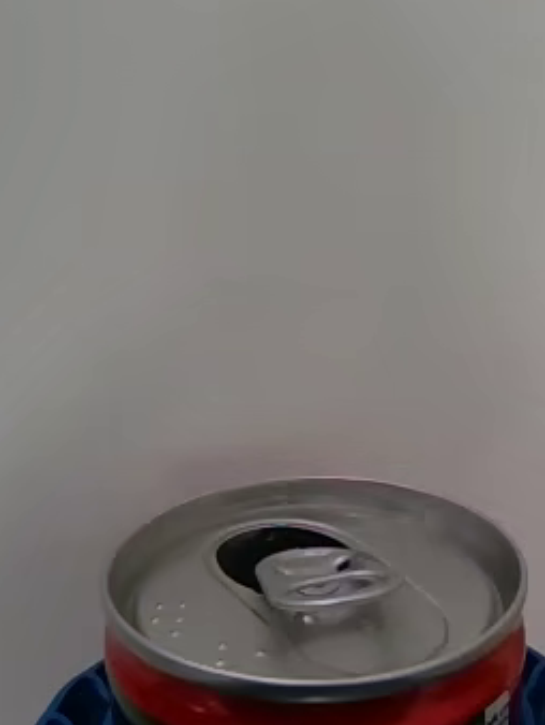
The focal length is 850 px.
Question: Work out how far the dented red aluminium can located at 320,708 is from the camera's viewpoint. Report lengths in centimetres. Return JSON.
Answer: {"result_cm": 9.2}

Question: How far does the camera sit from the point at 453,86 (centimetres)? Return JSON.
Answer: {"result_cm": 15.0}

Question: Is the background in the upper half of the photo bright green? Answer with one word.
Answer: No

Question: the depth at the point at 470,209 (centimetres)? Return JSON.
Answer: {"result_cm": 15.2}

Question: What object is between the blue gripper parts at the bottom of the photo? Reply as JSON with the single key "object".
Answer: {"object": "red drink can"}

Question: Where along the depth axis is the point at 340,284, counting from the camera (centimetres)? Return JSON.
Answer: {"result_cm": 14.9}

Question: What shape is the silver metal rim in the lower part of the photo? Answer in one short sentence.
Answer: The rim is circular, appearing as an oval from this angle.

